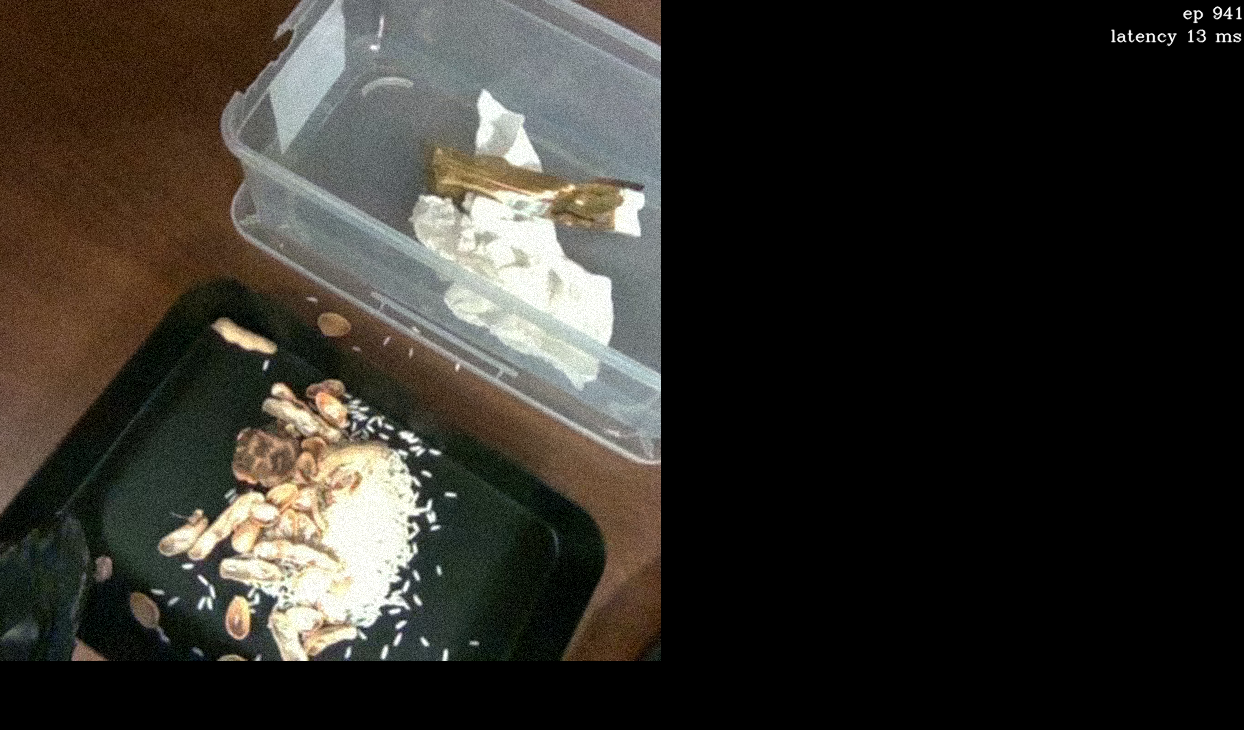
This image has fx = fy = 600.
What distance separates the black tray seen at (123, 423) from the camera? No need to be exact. Approximately 33 centimeters
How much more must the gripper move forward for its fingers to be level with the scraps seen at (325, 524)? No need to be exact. Approximately 18 centimeters
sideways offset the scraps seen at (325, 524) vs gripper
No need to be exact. Left: 3 centimeters
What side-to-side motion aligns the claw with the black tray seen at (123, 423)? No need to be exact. Left: 14 centimeters
